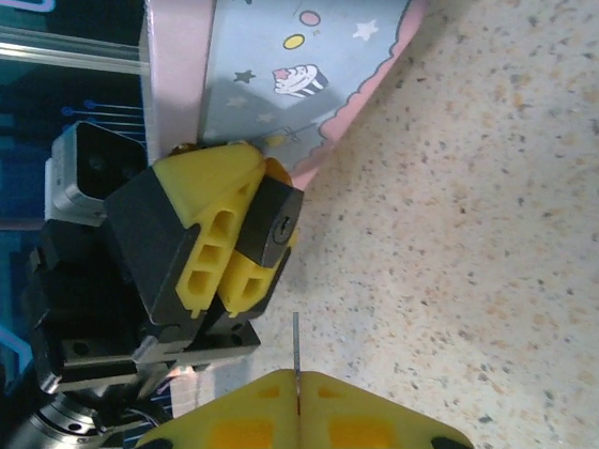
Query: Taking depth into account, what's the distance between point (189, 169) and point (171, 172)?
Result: Just about 0.3 in.
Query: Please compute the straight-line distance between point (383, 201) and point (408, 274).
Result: approx 1.3 in
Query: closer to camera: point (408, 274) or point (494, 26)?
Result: The nearer one is point (494, 26).
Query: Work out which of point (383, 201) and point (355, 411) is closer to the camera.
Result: point (355, 411)
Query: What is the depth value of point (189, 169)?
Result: Looks like 5.9 in.
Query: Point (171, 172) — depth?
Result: Roughly 5.9 in from the viewpoint.
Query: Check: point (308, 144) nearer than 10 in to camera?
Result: Yep
